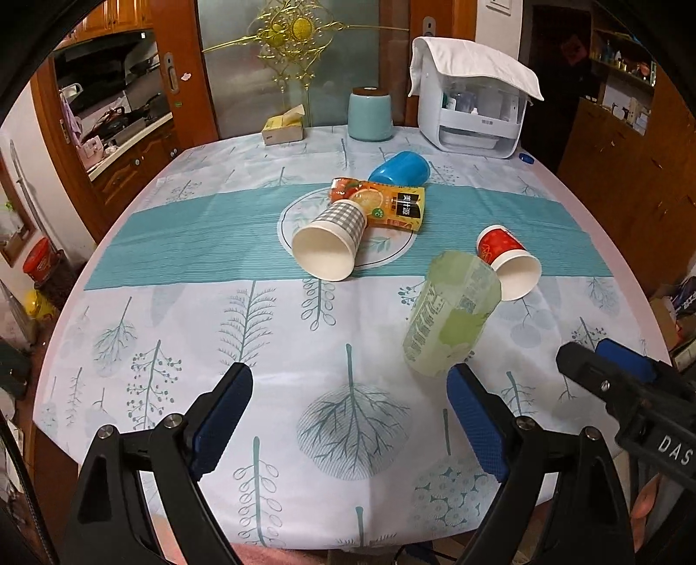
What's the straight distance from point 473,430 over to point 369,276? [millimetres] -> 246 mm
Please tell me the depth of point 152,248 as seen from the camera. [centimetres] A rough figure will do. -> 36 cm
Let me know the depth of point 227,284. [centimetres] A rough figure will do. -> 31 cm
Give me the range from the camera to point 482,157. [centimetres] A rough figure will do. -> 56 cm
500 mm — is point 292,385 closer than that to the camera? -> yep
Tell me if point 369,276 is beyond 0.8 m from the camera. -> nope
